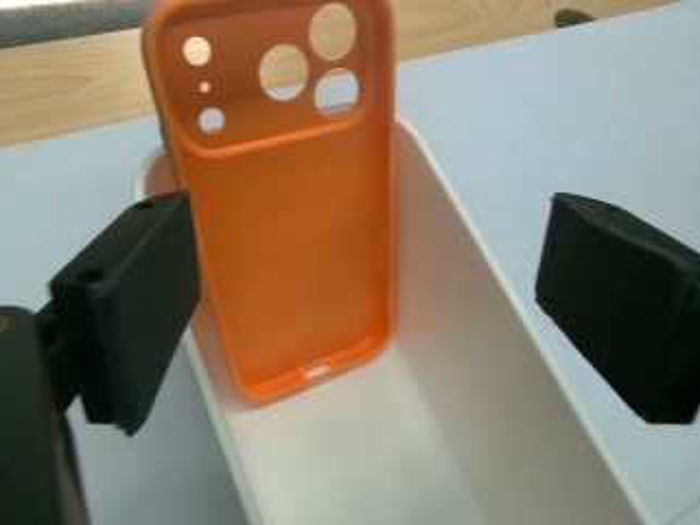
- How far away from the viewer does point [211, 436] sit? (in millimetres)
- 198 millimetres
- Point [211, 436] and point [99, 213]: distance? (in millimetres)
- 123 millimetres
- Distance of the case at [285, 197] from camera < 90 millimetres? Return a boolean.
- false
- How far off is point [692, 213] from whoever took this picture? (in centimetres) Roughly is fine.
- 32 centimetres
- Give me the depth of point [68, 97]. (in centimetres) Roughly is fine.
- 29 centimetres
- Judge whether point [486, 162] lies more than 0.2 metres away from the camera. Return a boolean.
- true
